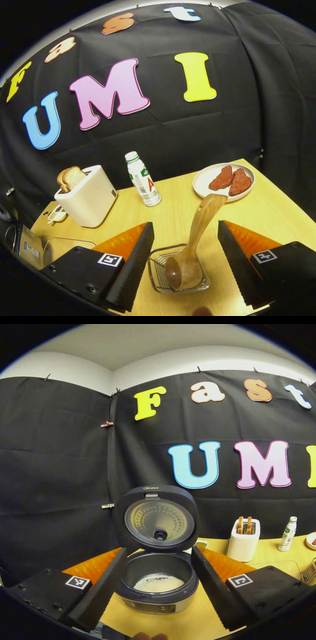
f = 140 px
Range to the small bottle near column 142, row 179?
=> 16.1 in
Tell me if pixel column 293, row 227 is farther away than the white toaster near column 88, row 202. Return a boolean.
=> false
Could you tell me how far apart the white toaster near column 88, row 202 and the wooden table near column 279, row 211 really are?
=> 21.7 in
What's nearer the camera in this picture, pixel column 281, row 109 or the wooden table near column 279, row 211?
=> the wooden table near column 279, row 211
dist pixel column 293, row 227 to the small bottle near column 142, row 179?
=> 16.9 in
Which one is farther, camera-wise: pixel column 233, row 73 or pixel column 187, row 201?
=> pixel column 233, row 73
